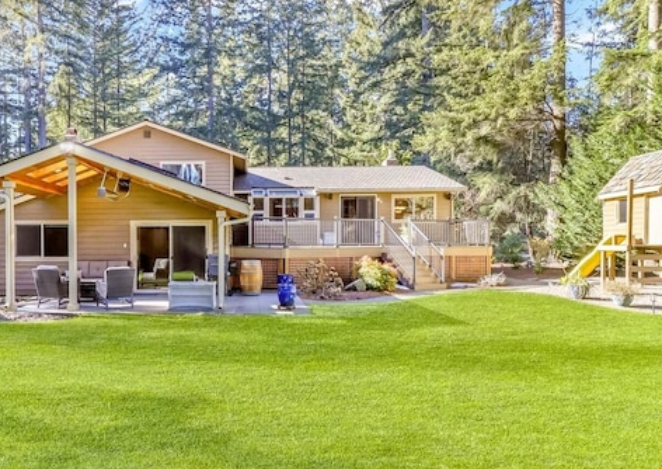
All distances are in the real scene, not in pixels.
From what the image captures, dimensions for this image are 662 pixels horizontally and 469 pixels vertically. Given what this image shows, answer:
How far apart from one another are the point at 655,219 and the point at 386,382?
9763 millimetres

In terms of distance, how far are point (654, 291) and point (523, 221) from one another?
11.0 metres

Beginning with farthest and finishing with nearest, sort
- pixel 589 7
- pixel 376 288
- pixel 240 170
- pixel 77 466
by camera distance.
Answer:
pixel 589 7 > pixel 240 170 > pixel 376 288 > pixel 77 466

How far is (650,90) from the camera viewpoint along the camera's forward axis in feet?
55.4

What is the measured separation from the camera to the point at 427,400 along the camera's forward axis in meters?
4.84

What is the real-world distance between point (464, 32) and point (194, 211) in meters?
17.3

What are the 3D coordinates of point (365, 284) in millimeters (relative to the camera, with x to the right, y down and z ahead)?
(892, 1337, 13975)

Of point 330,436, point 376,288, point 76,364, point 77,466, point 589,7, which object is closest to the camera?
point 77,466

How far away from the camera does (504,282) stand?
1520 cm

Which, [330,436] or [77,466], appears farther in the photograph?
[330,436]

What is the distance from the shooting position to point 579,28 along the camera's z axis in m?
23.6

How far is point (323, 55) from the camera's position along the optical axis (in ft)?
106

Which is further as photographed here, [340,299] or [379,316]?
[340,299]

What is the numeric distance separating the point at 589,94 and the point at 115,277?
18265 mm

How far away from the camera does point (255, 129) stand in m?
31.3

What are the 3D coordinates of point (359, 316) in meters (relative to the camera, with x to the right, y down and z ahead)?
(0.52, 1.53, 9.71)

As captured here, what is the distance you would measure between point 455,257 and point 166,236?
858cm

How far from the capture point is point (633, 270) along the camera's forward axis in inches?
482

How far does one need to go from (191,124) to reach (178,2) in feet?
22.6

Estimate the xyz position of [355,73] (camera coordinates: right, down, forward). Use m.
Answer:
(1.40, -9.57, 31.32)

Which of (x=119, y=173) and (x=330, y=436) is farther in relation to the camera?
(x=119, y=173)

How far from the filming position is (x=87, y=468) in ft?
10.5

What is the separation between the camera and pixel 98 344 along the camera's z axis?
23.1 feet
